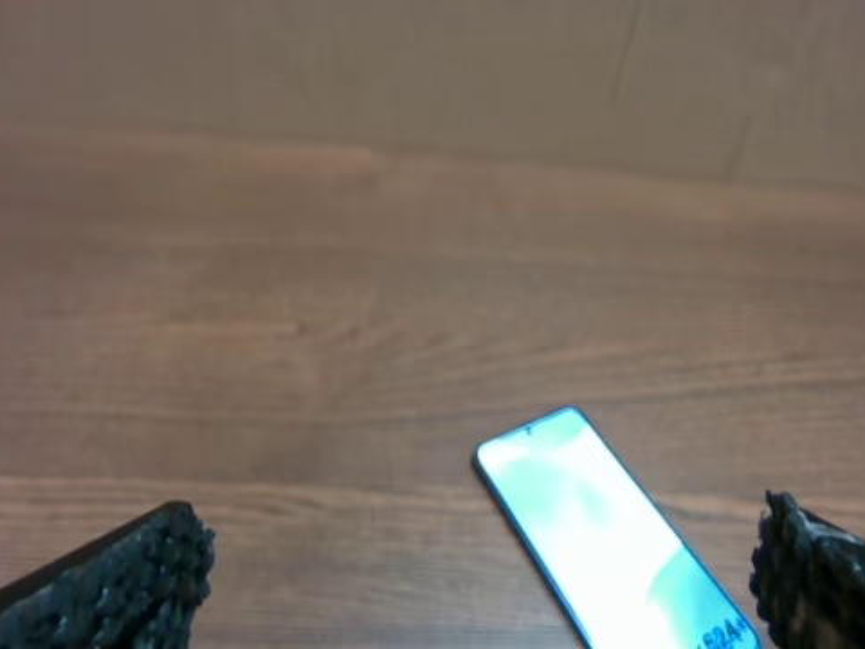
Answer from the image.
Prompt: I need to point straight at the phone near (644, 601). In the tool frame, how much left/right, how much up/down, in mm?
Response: right by 76 mm, then down by 172 mm

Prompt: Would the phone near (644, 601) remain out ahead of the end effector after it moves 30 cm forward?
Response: no

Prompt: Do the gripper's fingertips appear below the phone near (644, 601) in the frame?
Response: no

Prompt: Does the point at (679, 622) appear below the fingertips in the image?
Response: yes

